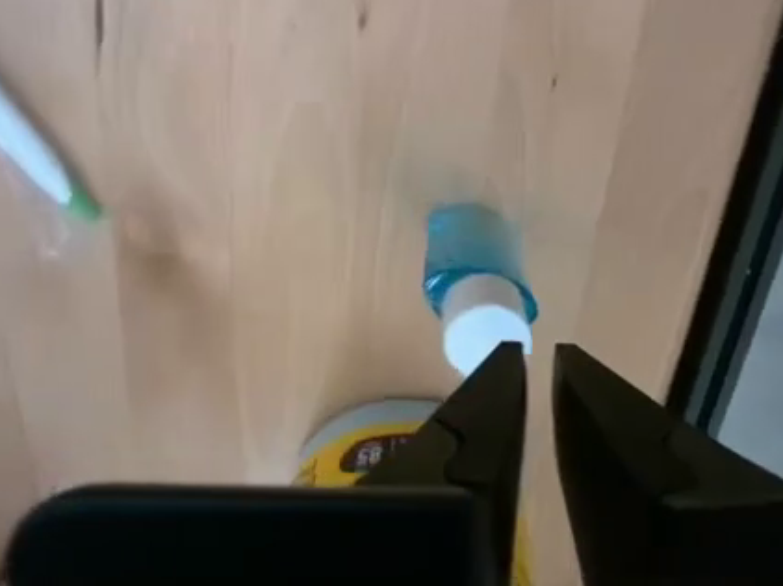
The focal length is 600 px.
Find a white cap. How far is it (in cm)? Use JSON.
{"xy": [483, 314], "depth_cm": 15.0}
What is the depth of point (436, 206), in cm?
23.1
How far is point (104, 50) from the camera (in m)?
0.20
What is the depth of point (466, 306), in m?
0.15
